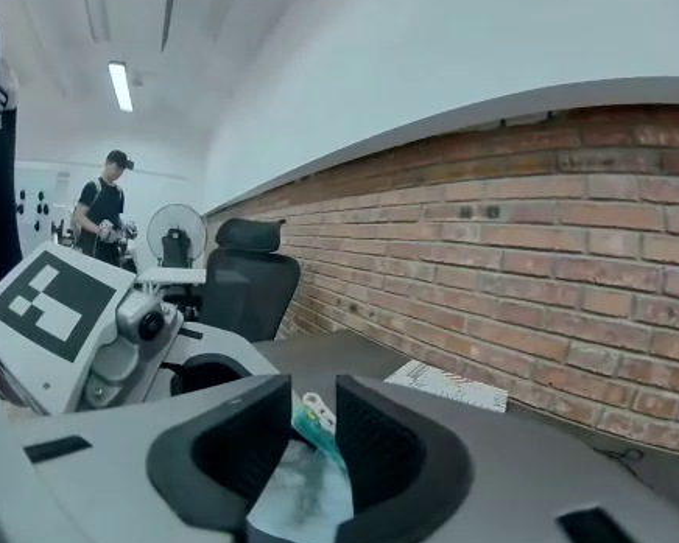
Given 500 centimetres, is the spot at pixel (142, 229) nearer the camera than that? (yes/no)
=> yes
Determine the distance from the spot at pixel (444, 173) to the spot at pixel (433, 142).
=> 10.8 centimetres
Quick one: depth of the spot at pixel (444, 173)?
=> 61.0 centimetres
